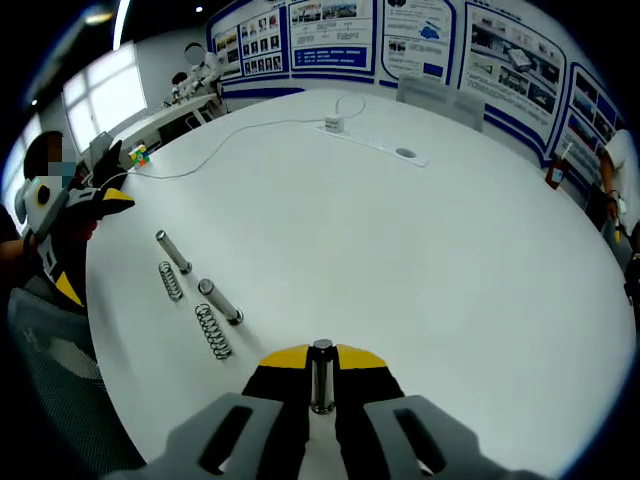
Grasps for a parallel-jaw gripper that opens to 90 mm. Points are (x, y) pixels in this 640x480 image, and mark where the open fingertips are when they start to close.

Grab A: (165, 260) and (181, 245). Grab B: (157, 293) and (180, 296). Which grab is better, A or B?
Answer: A

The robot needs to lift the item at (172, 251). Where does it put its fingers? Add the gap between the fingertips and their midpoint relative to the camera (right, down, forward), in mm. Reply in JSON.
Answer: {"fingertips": [[162, 276], [184, 234]], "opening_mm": 55, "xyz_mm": [-153, 7, 176]}

